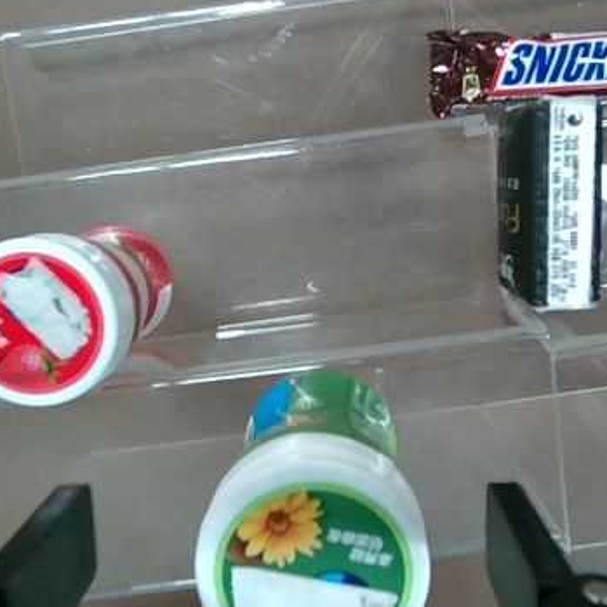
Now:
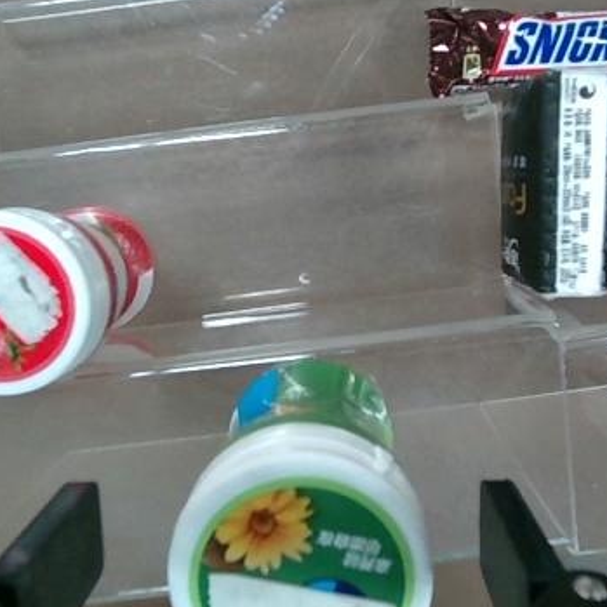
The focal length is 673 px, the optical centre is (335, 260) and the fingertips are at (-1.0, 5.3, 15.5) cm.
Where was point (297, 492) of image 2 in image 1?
[308, 495]
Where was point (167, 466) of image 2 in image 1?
[188, 468]
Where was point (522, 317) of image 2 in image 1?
[517, 328]
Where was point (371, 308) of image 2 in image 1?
[376, 319]
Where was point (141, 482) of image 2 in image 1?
[164, 483]
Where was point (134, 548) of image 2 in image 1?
[158, 545]
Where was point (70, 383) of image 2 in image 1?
[98, 393]
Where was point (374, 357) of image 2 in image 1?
[379, 367]
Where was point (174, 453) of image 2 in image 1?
[194, 455]
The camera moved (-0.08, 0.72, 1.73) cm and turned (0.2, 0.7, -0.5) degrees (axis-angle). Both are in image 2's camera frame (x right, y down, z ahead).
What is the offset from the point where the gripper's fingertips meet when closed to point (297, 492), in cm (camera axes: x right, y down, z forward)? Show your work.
Match in image 1: (308, 495)
Lens distortion: small
With the camera's turn undone = (308, 495) rotated by (-0.2, -0.7, 0.5) degrees = (298, 497)
Disparity in y = 497 - 492 = 5 px, too small to triangulate
Depth ~ 13.2 cm
Right of the camera = (x - centre x) * depth / focal length = (297 - 335) * 13.2 / 673 = -0.7 cm
Down from the camera = (y - centre y) * depth / focal length = (492 - 260) * 13.2 / 673 = 4.6 cm
From the fingertips = (right, down, depth) - fingertips = (-0.7, 4.6, 13.2) - (-1.0, 5.3, 15.5) = (0.3, -0.7, -2.3) cm
If I closed now, would that point be between the fingertips? maybe
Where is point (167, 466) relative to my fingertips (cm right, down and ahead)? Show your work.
Match in image 1: (188, 468)
Lens distortion: small
With the camera's turn undone = (188, 468) rotated by (-0.2, -0.7, 0.5) degrees = (177, 470)
Disparity in x = 177 - 167 = 10 px
Pixels from centre = 177 - 335 = -158 px
Depth = (focal length * move right - pixels from centre * move ahead) / disparity = (673 * (-0.08) - (-158) * 1.73) / 10 = (-53.84 - (-273.34)) / 10 = 219.5 / 10 = 21.9 cm
Right of the camera = (x - centre x) * depth / focal length = (167 - 335) * 21.9 / 673 = -5.5 cm
Down from the camera = (y - centre y) * depth / focal length = (466 - 260) * 21.9 / 673 = 6.7 cm
From the fingertips = (right, down, depth) - fingertips = (-5.5, 6.7, 21.9) - (-1.0, 5.3, 15.5) = (-4.5, 1.4, 6.4) cm
If I closed now, would that point be between the fingertips? no
